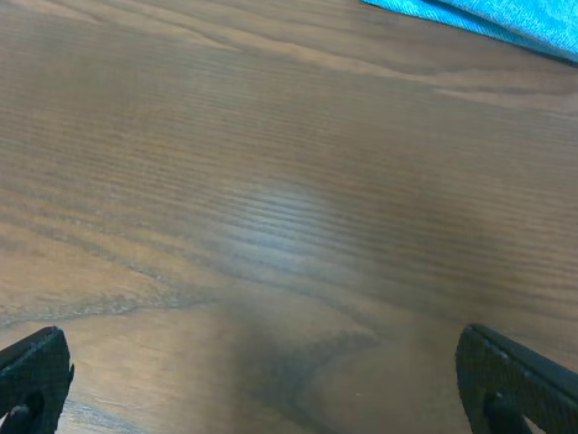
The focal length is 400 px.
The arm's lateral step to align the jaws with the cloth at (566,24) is twenty-three centimetres right.
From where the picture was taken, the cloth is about twenty-nine centimetres away.
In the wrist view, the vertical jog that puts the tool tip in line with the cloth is seven centimetres up.
